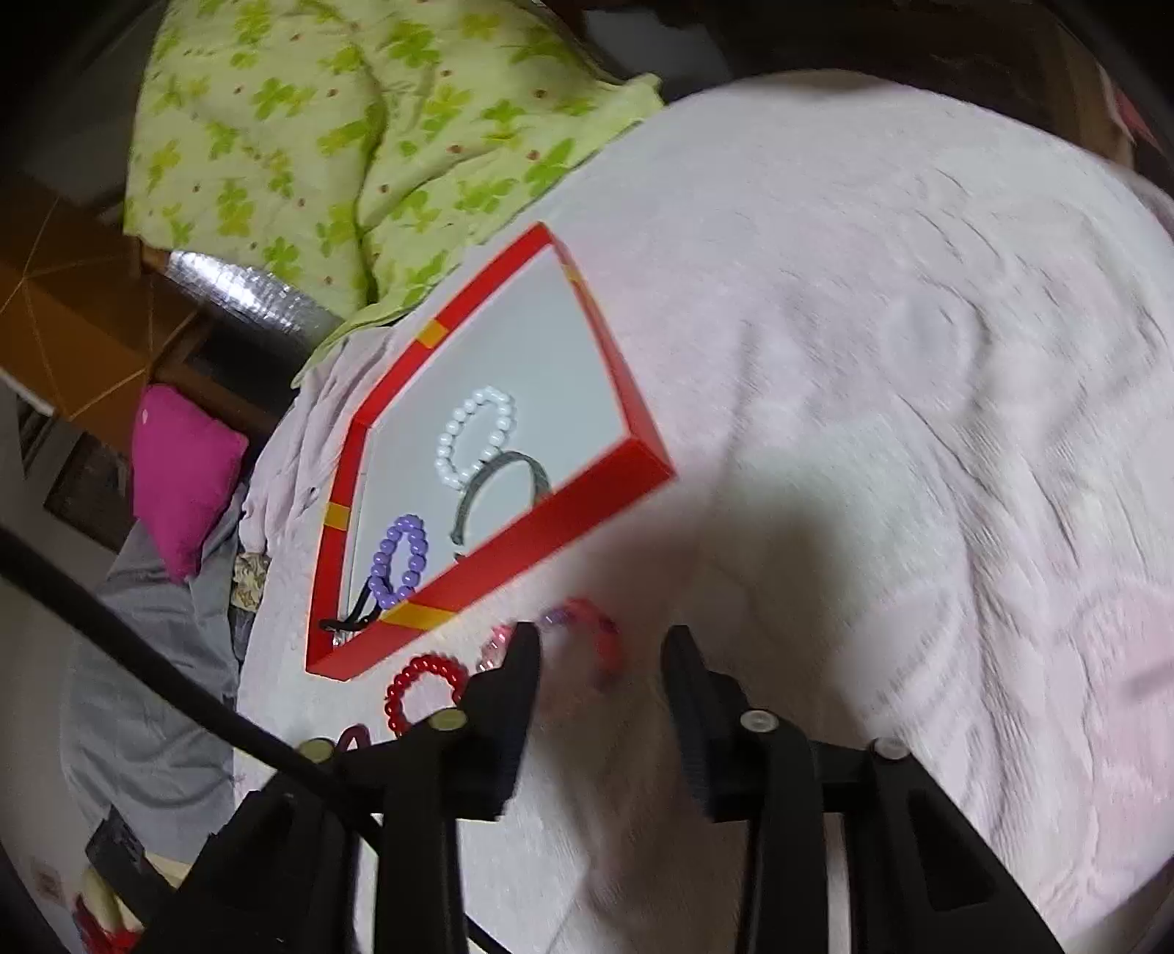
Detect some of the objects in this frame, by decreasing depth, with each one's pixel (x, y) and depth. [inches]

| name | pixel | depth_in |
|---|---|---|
| green floral cloth | [249, 576] | 24.7 |
| grey cloth | [241, 621] | 24.3 |
| purple beaded bracelet | [412, 525] | 10.0 |
| white beaded bracelet | [502, 403] | 9.6 |
| dark grey bracelet | [541, 484] | 7.9 |
| red beaded bracelet | [454, 672] | 7.4 |
| pink beaded bracelet | [582, 611] | 6.3 |
| red box | [640, 462] | 6.0 |

